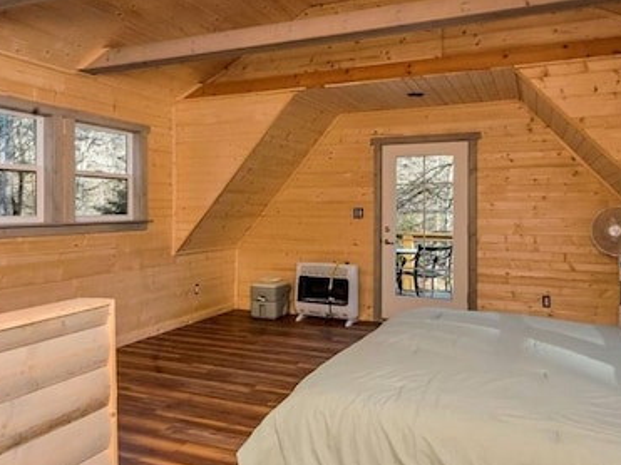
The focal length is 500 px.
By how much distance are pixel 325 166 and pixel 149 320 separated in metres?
2.61

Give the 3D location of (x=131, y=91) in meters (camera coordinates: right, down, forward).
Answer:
(-1.72, -1.37, 4.86)

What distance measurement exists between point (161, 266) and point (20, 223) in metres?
1.56

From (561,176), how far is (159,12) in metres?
4.02

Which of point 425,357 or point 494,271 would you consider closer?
point 425,357

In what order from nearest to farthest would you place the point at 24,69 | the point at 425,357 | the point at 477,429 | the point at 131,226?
the point at 477,429
the point at 425,357
the point at 24,69
the point at 131,226

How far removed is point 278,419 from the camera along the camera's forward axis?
2045 millimetres

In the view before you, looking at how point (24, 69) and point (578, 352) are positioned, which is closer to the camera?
point (578, 352)

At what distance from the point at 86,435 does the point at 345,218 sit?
14.0 feet

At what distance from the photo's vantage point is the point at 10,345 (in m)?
1.71

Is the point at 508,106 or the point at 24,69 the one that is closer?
the point at 24,69

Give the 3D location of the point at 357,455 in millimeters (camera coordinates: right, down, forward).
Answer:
(176, 828, 1889)

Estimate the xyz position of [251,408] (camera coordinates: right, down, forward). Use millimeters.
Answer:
(-378, 1148, 3323)

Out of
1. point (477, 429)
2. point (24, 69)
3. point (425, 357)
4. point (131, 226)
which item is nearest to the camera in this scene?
point (477, 429)

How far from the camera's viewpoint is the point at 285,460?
2.03m

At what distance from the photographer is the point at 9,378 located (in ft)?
5.60

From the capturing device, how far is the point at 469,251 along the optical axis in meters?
5.34

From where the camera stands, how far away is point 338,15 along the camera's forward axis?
3544 mm

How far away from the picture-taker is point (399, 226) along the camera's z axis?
18.7 ft

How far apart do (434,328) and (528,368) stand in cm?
72

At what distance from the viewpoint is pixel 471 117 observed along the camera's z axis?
527 cm

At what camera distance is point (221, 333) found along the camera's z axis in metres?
5.25

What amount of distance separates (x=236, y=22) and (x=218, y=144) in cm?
122
